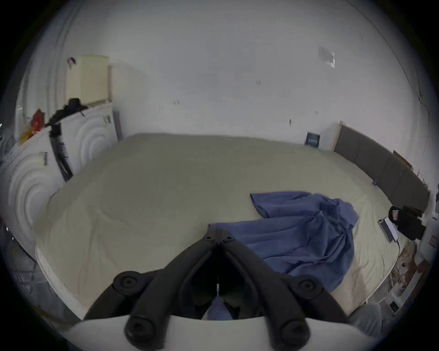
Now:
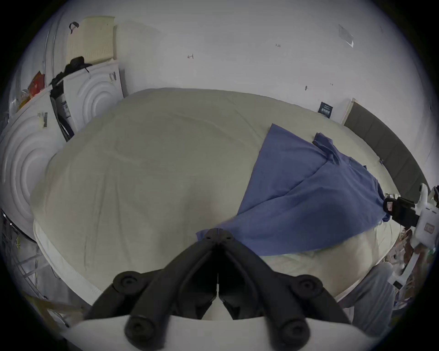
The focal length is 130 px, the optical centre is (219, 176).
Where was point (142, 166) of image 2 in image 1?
[119, 229]
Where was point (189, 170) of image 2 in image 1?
[152, 238]
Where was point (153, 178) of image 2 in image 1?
[125, 241]
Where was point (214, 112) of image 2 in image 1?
[188, 168]
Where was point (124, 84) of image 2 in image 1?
[119, 125]
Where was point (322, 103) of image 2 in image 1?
[309, 134]
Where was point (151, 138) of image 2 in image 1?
[129, 200]
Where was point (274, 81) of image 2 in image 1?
[258, 120]
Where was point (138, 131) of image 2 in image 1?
[120, 191]
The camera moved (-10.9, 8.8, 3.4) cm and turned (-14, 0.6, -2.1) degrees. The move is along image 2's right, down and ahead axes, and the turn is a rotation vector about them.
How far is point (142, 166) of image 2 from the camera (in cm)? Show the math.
Match in image 1: (119, 229)
Lens distortion: too large to triangulate
Estimated depth ≈ 24.8 cm
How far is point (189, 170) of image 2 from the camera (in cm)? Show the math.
Match in image 1: (152, 238)
Lens distortion: too large to triangulate
Estimated depth ≈ 25.4 cm
